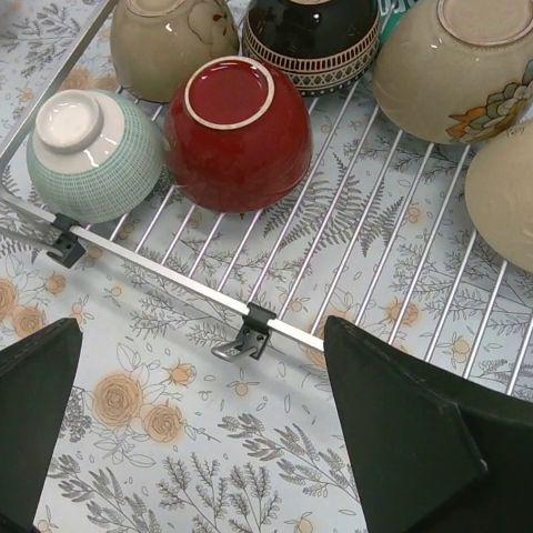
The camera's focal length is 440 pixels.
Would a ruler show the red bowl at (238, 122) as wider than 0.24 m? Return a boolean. False
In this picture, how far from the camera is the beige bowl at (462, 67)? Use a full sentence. Along the camera's viewing axis, the beige bowl at (462, 67) is 0.271 m out.
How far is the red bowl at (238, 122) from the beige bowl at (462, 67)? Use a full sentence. Going straight from the red bowl at (238, 122) to the beige bowl at (462, 67) covers 0.145 m.
